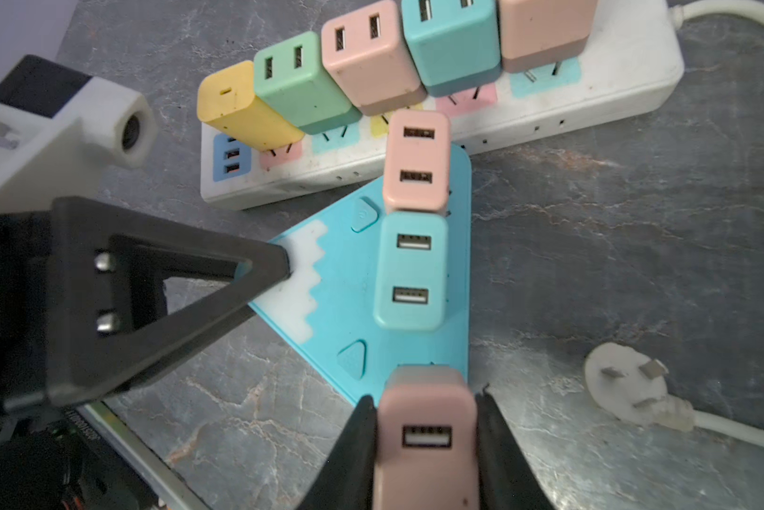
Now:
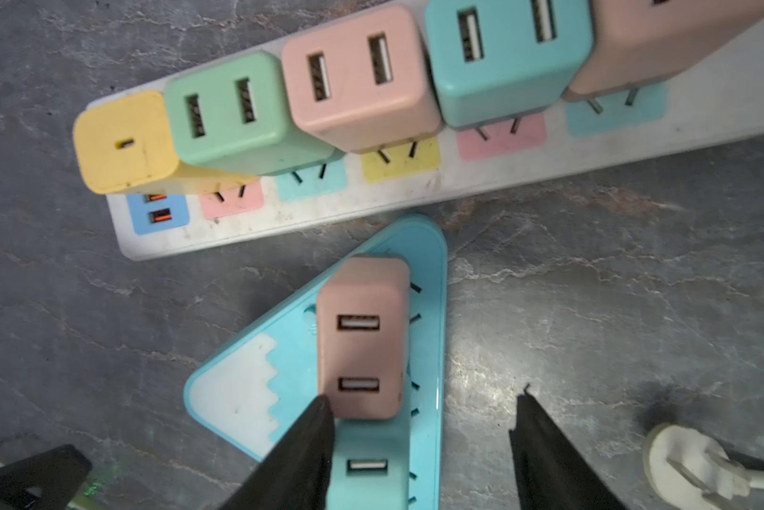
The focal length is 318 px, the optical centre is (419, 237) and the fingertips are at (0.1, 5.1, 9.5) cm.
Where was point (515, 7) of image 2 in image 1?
out of view
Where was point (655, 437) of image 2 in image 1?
[592, 351]
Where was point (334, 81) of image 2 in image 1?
[348, 40]
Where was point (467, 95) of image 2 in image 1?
[424, 41]
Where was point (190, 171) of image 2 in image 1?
[259, 107]
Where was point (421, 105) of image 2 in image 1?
[399, 55]
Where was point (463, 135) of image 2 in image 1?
[439, 101]
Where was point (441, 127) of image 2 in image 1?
[422, 91]
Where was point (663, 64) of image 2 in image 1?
[557, 31]
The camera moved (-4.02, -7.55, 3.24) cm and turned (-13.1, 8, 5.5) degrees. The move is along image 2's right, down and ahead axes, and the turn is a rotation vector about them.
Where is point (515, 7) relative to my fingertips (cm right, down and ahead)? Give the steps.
Match in image 1: out of view, so can't triangulate
Estimated depth ≈ 8.2 cm
Right of the camera ≈ 2.5 cm
Down from the camera ≈ -5.5 cm
From the fingertips = (right, down, depth) - fingertips = (2.5, -5.5, 8.2) - (0.1, 5.1, 9.5) = (2.4, -10.6, -1.3) cm
Between the fingers? no
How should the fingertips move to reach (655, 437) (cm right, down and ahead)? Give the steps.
Match in image 1: (592, 351)
Lens distortion: small
Corrected for the turn = (592, 351) rotated by (13.1, -8, -5.5) degrees = (537, 257)
Disparity in y = 257 - 437 = -180 px
Pixels from centre = 257 - 237 = 20 px
Depth = (focal length · move down - pixels from centre · move ahead) / disparity = (318 · (-7.55) - 20 · 3.24) / (-180) = (-2400.9 - 64.8) / (-180) = -2465.7 / (-180) = 13.7 cm
Right of the camera ≈ 10.2 cm
Down from the camera ≈ 8.1 cm
From the fingertips = (right, down, depth) - fingertips = (10.2, 8.1, 13.7) - (0.1, 5.1, 9.5) = (10.1, 3.0, 4.2) cm
Between the fingers? no
